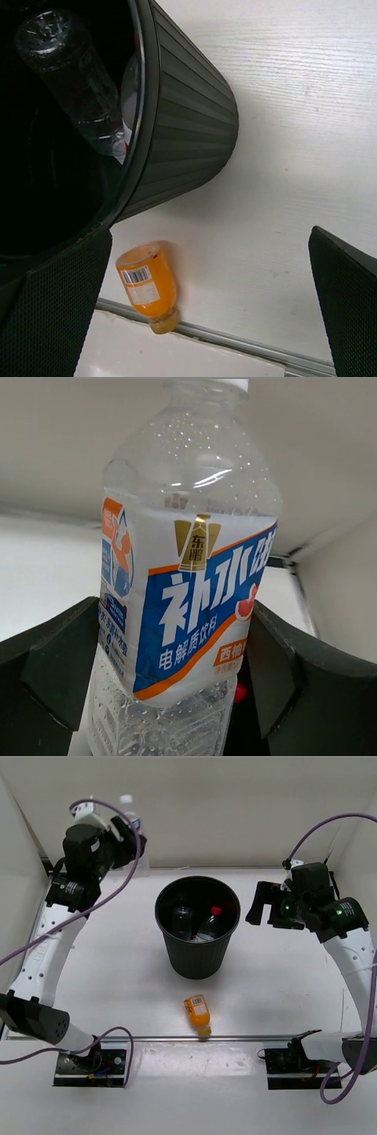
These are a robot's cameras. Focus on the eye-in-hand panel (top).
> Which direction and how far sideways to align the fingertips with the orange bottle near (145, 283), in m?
About 0.092 m to the left.
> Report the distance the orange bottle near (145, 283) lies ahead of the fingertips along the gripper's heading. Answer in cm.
Still 9.6 cm.
